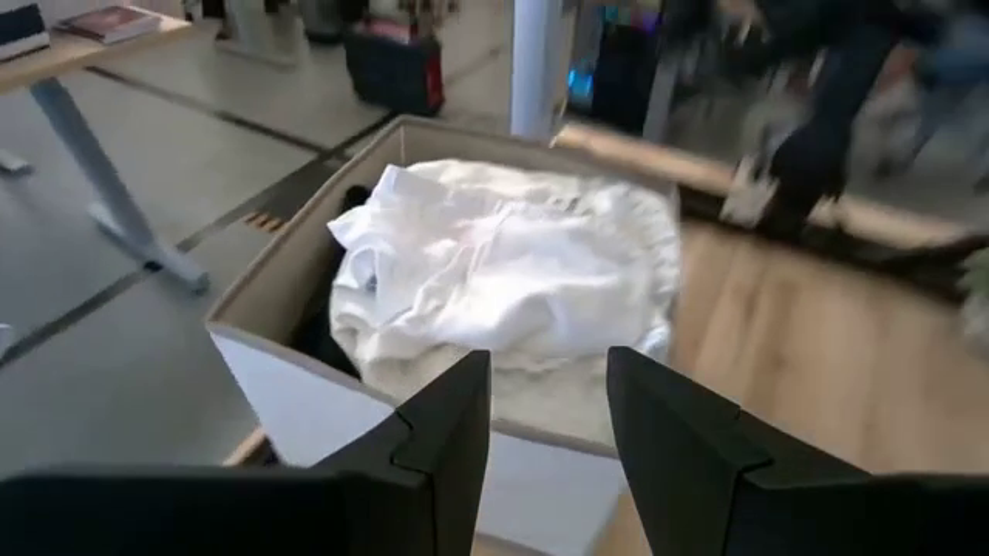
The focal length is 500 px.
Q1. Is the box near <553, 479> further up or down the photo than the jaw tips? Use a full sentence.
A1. The box near <553, 479> is further down in the photo.

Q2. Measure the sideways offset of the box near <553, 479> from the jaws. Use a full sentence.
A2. The lateral move that lines the hand up with the box near <553, 479> is 2.5 cm right.

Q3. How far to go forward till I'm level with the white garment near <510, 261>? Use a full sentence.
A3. Counting only the direction the gripper points, the white garment near <510, 261> is ahead of the jaw tips by 24.5 cm.

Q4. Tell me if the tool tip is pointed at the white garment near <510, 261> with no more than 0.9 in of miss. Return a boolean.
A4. false

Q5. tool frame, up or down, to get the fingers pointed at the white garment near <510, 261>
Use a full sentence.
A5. To aim directly at the white garment near <510, 261>, the end effector must shift, in its own frame, down.

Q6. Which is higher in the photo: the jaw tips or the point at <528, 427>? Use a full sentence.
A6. The jaw tips are higher in the photo.

